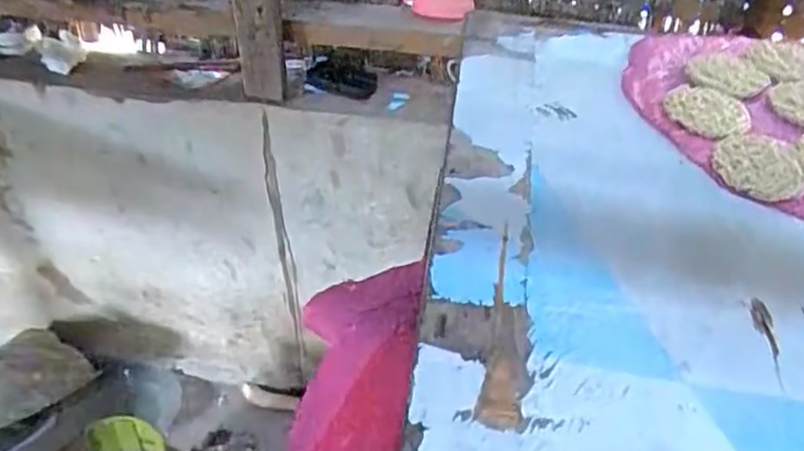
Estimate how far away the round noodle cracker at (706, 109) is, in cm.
64.0
